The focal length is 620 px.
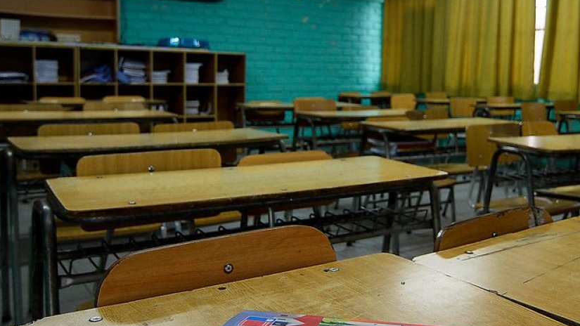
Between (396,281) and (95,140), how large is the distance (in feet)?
7.53

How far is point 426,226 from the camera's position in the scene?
2.33 metres

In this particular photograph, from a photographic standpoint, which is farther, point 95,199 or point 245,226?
point 245,226

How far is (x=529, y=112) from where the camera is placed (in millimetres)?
5786

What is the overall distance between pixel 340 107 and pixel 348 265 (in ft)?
17.7

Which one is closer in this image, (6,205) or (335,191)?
(335,191)

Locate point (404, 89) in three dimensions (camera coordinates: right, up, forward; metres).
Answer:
(1.83, 1.17, 9.60)

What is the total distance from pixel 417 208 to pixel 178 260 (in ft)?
4.21

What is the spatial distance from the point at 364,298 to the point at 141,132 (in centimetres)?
348

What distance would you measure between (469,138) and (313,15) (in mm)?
6155

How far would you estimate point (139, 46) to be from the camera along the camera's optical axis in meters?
7.71

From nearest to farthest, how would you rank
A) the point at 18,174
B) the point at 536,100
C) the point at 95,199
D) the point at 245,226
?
the point at 95,199 → the point at 245,226 → the point at 18,174 → the point at 536,100

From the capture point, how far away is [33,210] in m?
1.89

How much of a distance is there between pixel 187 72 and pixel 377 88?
344cm

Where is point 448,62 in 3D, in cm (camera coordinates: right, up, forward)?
(228, 145, 863)

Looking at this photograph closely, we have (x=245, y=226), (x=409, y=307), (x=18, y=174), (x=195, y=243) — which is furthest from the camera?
(x=18, y=174)

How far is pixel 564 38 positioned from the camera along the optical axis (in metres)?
6.89

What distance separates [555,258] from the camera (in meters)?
1.23

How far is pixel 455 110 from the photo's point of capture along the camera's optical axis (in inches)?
266

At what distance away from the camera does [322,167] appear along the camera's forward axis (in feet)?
7.91

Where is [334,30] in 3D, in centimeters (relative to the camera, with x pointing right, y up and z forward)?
(73, 210, 973)

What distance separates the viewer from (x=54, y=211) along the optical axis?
177cm
